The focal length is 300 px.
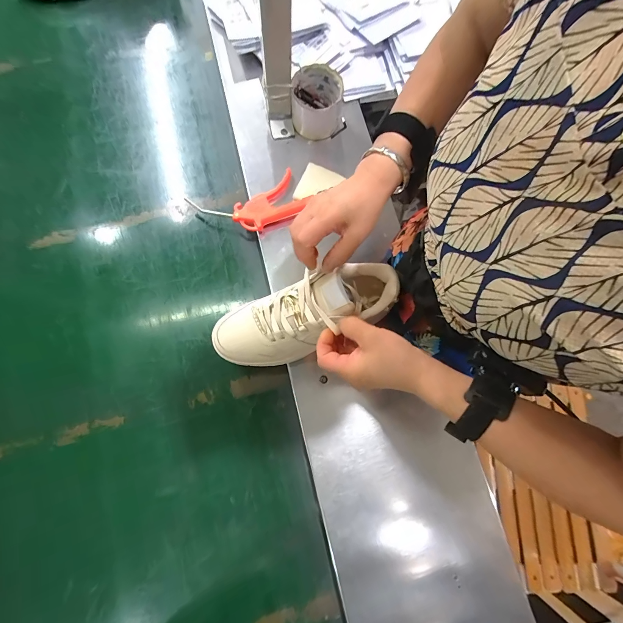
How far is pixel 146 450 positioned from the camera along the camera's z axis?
43.7 cm

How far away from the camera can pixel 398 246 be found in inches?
16.97

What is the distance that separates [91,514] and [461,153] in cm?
59.8

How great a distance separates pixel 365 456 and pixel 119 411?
1.190ft

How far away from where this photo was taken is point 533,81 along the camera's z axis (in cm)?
17.1

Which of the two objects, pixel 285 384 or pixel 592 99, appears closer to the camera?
pixel 592 99

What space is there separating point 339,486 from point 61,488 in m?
0.386

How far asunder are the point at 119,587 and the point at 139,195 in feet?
1.872

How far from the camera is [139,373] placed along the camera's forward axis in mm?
457

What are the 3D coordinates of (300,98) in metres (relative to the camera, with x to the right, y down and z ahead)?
(-0.017, -0.339, 0.481)

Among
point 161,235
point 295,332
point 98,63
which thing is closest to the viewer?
point 295,332

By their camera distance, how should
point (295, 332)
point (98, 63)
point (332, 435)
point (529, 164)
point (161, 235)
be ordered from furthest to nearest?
point (98, 63) → point (161, 235) → point (332, 435) → point (295, 332) → point (529, 164)

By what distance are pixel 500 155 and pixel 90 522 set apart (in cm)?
61.0

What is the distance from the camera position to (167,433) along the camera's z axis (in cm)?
44.3

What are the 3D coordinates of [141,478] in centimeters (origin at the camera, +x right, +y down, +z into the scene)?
(-24.0, 23.6, 42.7)

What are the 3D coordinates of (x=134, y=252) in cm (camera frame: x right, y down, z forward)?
(-28.6, -9.5, 48.9)

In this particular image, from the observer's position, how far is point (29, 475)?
1.378ft

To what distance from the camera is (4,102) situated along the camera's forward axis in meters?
0.511

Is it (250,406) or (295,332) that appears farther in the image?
(250,406)

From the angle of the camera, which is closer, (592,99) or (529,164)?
(592,99)

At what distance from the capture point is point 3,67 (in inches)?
21.46

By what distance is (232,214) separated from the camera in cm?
48.4

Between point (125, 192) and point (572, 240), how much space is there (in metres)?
0.605
